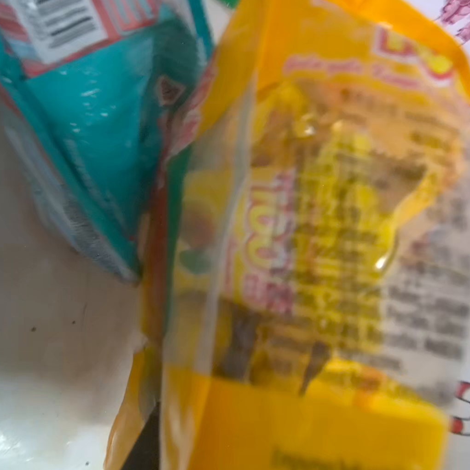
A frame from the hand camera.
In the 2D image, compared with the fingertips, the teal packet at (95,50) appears higher.
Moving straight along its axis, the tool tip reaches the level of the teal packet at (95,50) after 3 cm.
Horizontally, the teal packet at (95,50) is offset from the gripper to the left.
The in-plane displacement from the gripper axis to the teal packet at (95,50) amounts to 3 cm to the left and 9 cm up.
